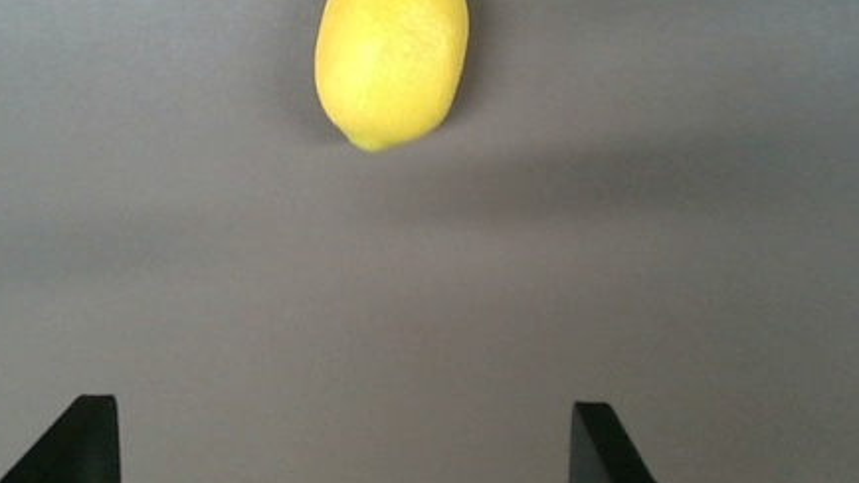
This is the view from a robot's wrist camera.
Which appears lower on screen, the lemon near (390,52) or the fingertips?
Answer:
In the frame, the fingertips appear lower than the lemon near (390,52).
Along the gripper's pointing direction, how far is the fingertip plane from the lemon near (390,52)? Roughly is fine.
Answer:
It's 0.15 m.
